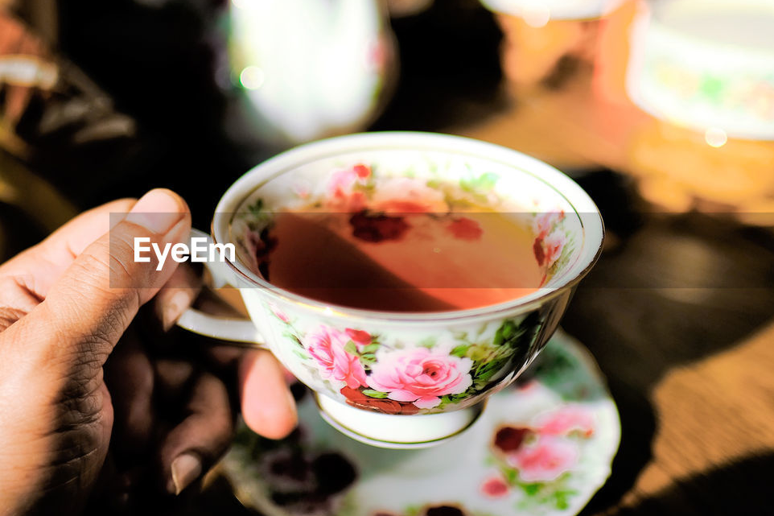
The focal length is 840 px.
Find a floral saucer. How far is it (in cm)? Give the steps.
Pixel: (441, 481)
Edge pixels: (244, 502), (617, 438)
Size in pixels = sqrt((617 - 244)**2 + (502 - 438)**2) = 378 px
Physical size ~ 11.7 cm
Distance = focal length * physical size / size in pixels = 840 * 11.7 / 378 = 26.0 cm
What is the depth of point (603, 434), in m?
0.264
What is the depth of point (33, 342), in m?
0.223
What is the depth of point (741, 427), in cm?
27.0
